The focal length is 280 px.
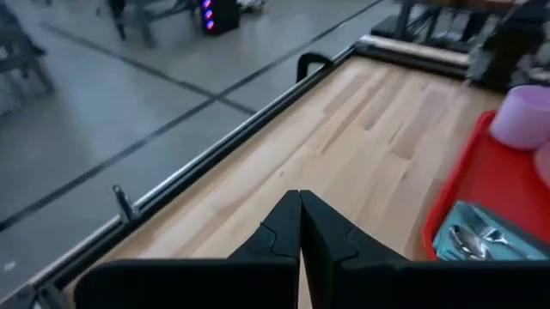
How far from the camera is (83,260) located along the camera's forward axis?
35.3 cm

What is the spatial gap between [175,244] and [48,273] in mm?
148

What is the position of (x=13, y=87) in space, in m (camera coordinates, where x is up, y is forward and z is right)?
(0.586, 2.336, -2.235)

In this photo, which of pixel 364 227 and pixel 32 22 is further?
pixel 32 22

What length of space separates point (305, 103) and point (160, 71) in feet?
8.248

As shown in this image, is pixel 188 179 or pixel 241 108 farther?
pixel 241 108

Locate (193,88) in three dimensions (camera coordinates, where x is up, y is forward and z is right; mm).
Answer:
(603, 2454, -734)

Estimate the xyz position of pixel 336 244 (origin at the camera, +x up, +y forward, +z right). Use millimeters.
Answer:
(-20, 65, 14)

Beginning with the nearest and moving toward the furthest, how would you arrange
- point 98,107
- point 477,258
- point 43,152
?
point 477,258 < point 43,152 < point 98,107

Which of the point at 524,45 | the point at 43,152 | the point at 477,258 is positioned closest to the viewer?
the point at 477,258

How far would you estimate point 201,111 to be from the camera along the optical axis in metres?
2.179

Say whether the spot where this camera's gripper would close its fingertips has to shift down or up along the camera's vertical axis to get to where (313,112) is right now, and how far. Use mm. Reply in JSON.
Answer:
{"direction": "up", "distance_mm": 119}

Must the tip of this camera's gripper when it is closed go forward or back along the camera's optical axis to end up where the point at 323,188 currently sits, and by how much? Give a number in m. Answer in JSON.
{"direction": "forward", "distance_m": 0.342}

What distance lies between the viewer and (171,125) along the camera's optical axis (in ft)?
6.713

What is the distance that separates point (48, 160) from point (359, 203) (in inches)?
82.29

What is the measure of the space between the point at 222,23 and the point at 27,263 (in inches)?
124.74

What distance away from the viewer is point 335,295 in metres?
0.062

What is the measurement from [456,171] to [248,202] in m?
0.340

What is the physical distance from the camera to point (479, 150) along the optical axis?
0.506m

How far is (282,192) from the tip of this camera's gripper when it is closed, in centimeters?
33.9

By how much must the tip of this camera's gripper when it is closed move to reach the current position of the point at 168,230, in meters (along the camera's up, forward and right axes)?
(-0.086, 0.286, -0.164)

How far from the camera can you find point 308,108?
0.628m

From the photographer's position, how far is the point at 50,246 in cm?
132.2

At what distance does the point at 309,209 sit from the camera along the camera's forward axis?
8.7cm

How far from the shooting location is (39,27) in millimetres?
3665

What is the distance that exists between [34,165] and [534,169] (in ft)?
7.718

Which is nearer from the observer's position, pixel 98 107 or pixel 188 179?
pixel 188 179
